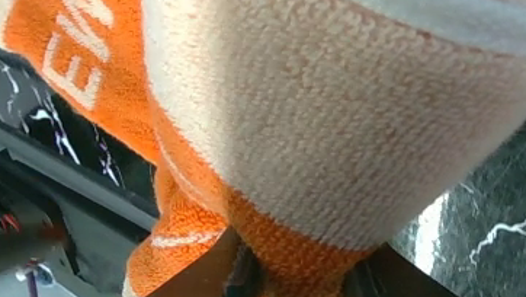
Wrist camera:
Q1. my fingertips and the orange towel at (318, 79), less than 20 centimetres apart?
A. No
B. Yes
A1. B. Yes

